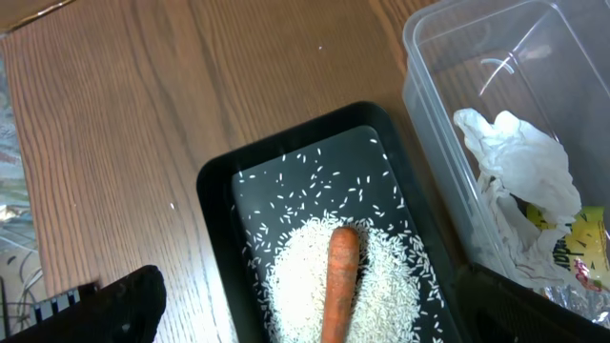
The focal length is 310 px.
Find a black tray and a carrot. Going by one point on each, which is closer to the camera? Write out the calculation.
Black tray: pixel (339, 132), depth ≈ 31.0 cm
Carrot: pixel (344, 253), depth ≈ 26.6 cm
Depths: 26.6 < 31.0
Closer to the camera: carrot
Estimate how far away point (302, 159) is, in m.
0.313
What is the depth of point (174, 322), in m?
0.313
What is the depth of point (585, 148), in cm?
26.0
